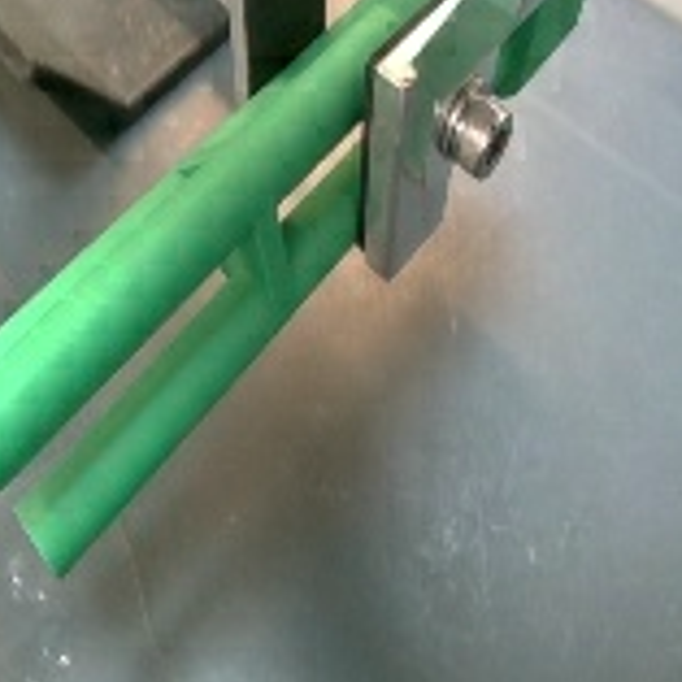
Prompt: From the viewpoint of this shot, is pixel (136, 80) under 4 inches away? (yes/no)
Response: no

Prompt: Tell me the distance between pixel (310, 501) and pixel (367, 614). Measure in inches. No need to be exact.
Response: 1

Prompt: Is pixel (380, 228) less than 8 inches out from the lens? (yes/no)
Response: yes

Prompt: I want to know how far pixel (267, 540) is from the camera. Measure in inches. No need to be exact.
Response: 7

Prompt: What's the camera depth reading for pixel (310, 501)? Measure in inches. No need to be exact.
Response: 7

